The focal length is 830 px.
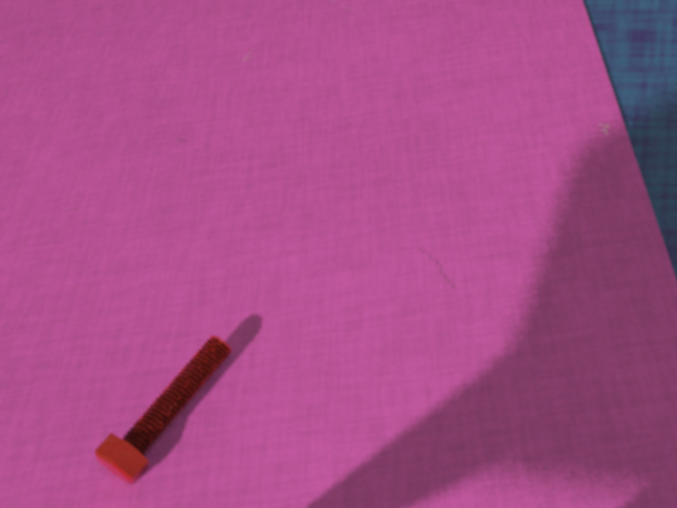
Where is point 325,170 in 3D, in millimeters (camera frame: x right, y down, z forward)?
(-3, -22, 223)

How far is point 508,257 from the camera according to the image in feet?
0.617

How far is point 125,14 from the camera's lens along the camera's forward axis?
0.996 ft

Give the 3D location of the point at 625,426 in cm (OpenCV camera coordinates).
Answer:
(5.5, 3.3, 15.4)

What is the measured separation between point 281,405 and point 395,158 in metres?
0.077

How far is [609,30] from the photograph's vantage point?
0.238m

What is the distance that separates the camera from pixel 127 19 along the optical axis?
0.301m

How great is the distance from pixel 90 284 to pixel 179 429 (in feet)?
0.178

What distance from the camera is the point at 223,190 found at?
0.747ft

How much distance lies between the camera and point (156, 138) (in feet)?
0.821

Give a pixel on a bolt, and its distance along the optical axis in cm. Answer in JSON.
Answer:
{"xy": [161, 413], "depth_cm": 17.5}

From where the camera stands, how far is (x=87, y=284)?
21.6cm

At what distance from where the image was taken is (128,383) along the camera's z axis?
0.191 m
